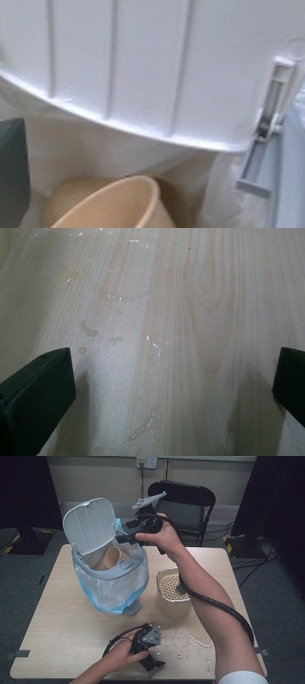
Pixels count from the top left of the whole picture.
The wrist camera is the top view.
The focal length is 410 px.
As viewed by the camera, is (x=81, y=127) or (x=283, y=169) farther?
(x=81, y=127)

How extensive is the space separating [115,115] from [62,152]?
0.086 metres

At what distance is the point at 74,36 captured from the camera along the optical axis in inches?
7.21

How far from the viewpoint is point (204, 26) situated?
0.155 metres

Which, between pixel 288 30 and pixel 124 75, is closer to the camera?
pixel 288 30

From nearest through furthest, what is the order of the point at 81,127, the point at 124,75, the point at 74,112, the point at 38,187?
the point at 124,75, the point at 74,112, the point at 81,127, the point at 38,187

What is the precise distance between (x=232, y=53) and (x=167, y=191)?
123 millimetres

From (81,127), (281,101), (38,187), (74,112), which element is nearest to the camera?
(281,101)

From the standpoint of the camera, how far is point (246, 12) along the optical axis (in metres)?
0.146

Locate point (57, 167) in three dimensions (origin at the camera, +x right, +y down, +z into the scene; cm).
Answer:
(-6.5, 3.7, 27.6)

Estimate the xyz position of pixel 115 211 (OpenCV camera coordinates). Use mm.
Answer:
(-19, 51, 209)

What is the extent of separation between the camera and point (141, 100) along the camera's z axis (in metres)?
0.185

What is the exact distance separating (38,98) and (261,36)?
0.118 m

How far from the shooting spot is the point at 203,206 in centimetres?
21.4

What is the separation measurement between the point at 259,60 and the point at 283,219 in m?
0.058

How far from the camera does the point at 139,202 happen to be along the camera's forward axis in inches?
7.84

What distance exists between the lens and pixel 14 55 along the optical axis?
20.4 centimetres

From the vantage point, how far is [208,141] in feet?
0.593

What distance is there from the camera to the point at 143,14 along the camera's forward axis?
163mm

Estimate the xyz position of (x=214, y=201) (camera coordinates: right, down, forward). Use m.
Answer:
(0.030, 0.043, 0.203)

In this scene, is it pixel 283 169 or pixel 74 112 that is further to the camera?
pixel 74 112

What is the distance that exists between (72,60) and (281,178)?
0.107 m
